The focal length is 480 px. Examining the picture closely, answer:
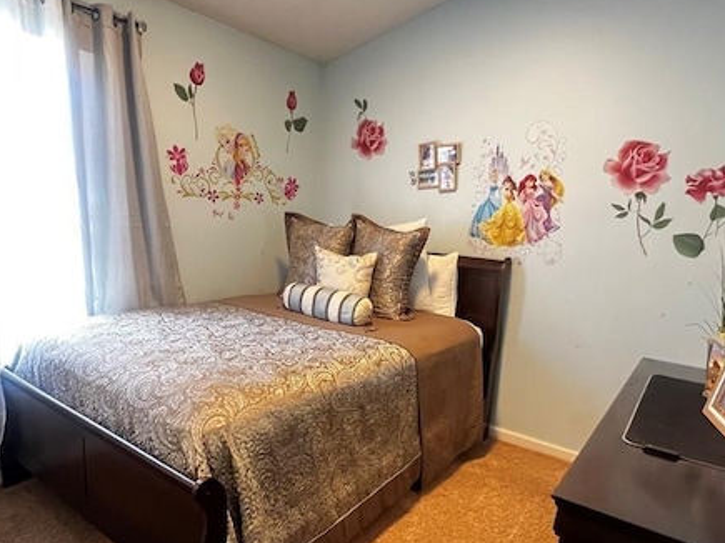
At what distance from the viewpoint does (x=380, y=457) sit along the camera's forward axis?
1803 mm

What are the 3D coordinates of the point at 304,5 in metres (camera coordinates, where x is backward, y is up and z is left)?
(-2.75, 1.40, 0.31)

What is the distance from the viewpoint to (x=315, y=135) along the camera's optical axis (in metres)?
3.48

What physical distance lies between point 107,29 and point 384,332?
6.11 feet

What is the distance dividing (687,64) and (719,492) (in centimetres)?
191

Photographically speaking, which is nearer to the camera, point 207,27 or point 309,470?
point 309,470

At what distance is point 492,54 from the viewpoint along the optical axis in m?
2.68

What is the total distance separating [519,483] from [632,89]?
75.5 inches

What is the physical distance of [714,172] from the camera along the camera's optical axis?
2.11 metres

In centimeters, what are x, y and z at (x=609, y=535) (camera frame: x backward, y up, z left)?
(-85, -49, -46)

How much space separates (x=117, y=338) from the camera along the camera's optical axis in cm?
190

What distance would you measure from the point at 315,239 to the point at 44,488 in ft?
5.82

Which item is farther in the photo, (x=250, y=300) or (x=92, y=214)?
(x=250, y=300)

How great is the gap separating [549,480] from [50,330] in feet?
7.87

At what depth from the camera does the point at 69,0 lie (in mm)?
2222

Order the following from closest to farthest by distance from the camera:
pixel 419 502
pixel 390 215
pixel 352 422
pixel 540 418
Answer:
pixel 352 422
pixel 419 502
pixel 540 418
pixel 390 215

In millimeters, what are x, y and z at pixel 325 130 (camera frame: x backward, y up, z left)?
(-3488, 959, 255)

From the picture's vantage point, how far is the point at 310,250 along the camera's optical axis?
2759 millimetres

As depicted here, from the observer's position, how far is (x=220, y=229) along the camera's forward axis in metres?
2.96

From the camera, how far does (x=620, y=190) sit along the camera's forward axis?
91.4 inches

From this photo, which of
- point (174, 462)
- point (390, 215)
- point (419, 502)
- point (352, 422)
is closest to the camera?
point (174, 462)

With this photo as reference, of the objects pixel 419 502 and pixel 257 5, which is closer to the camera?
pixel 419 502

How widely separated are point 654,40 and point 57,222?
2775mm
